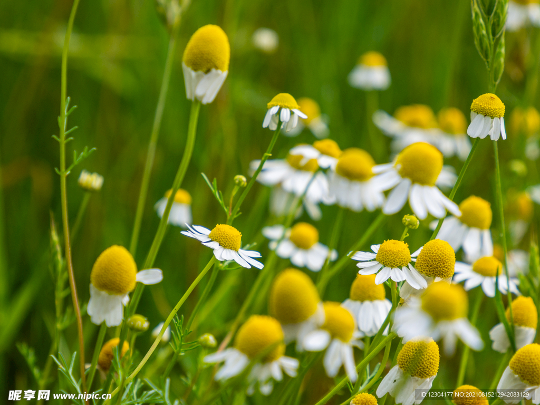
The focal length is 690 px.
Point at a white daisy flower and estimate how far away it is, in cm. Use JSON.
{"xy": [253, 348], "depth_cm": 10.6}
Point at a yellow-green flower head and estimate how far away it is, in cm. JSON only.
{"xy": [205, 63], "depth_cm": 13.1}
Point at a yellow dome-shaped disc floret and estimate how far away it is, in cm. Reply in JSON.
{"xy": [293, 297], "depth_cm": 9.9}
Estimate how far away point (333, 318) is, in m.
0.111
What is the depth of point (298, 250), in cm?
17.8
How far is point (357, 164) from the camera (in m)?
0.173
